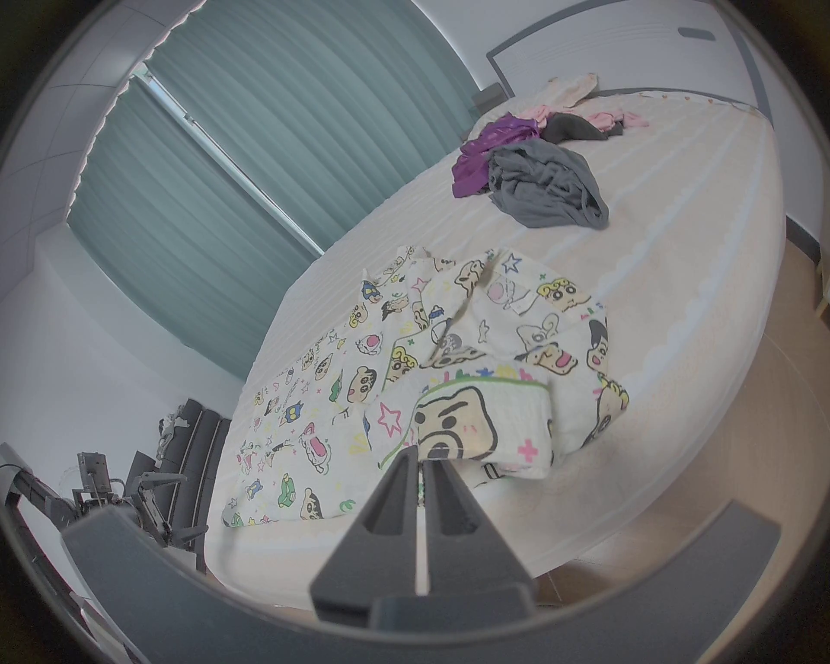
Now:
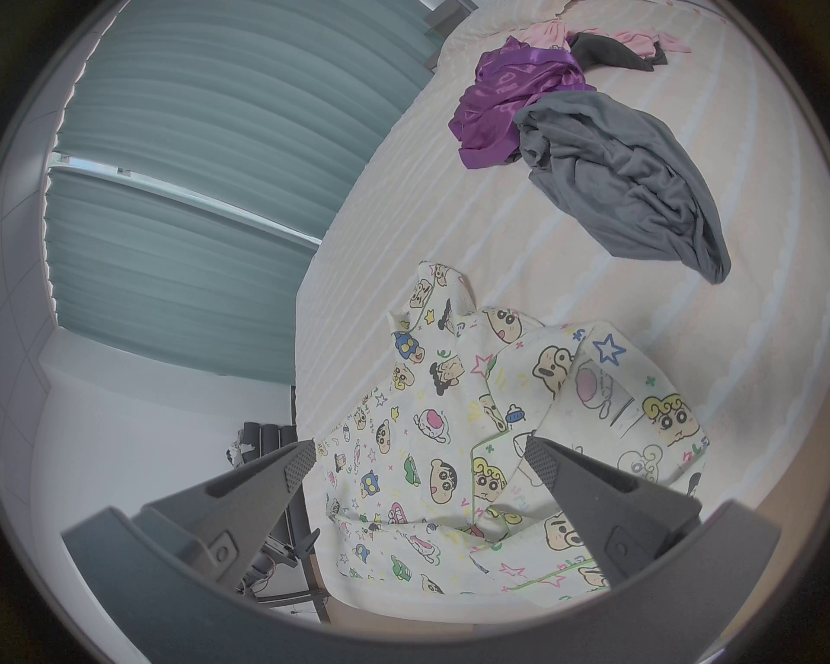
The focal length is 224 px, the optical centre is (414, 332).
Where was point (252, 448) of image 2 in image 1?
[186, 424]
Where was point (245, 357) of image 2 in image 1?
[215, 337]
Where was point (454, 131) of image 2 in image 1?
[453, 172]
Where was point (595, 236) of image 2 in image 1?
[518, 219]
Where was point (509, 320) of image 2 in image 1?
[448, 263]
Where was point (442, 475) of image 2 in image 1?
[364, 380]
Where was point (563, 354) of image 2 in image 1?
[476, 264]
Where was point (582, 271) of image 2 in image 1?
[506, 237]
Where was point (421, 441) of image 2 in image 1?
[355, 357]
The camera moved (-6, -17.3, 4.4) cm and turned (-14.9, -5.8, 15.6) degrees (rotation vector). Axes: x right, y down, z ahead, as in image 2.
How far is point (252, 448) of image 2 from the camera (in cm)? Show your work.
Match in image 1: (186, 424)
Lens distortion: too large to triangulate
Depth ≈ 153.6 cm
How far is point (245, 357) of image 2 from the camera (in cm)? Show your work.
Match in image 1: (215, 337)
Lens distortion: too large to triangulate
Depth ≈ 183.3 cm
